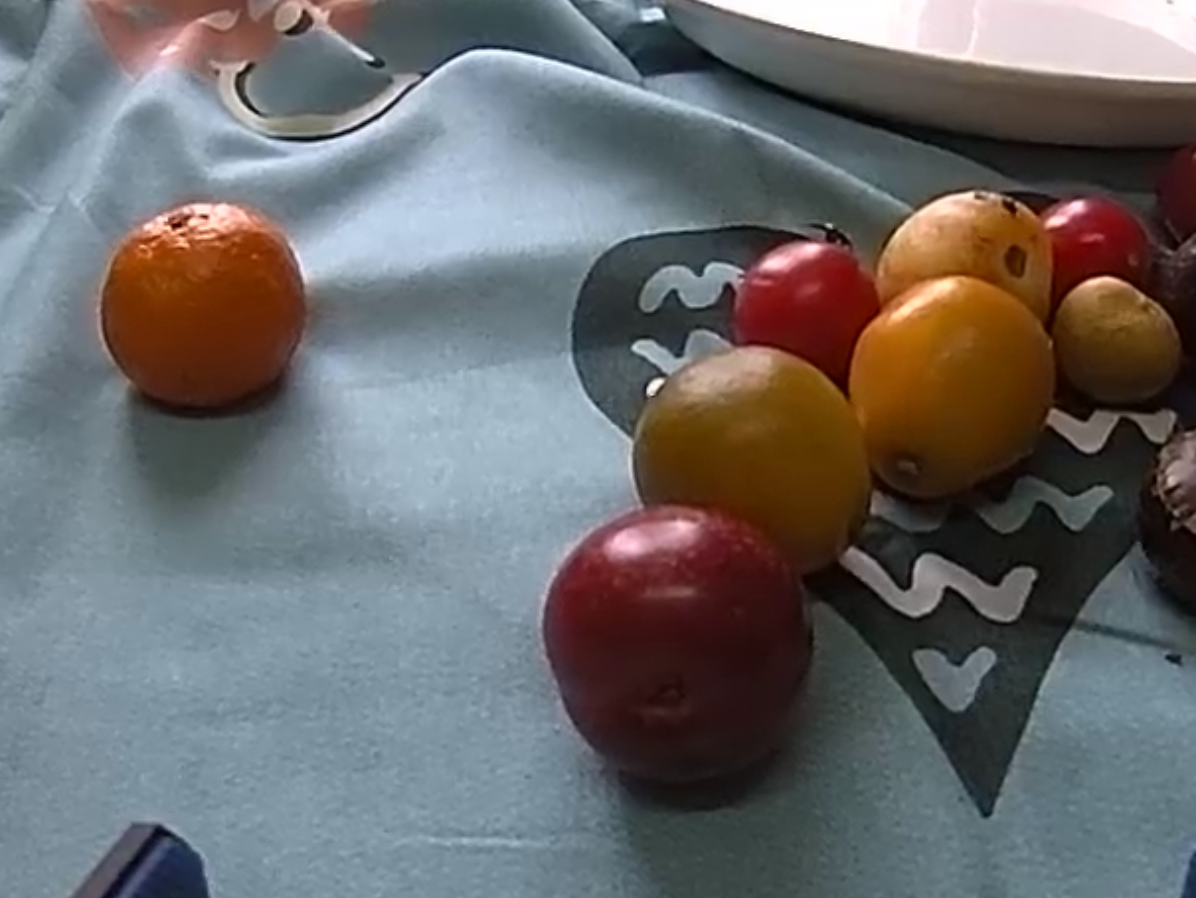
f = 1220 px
Prompt: I'm about to grab the red fruit near (673, 610). How wide is it in m? Digits only.
Response: 0.036

Prompt: So how far away from us is the white plate in this picture in m? Digits only.
Response: 0.419

Prompt: What's the range from the camera to the red fruit near (673, 610) in m? Digits only.
Response: 0.161

